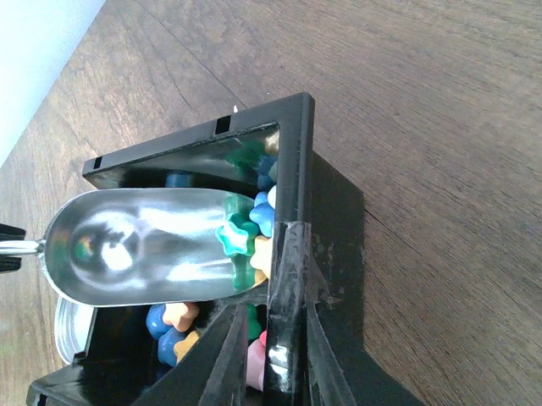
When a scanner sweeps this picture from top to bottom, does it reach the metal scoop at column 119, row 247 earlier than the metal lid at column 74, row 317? yes
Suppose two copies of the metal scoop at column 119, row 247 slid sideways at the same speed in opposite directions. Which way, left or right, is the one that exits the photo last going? right
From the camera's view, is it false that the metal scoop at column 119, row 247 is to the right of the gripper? yes
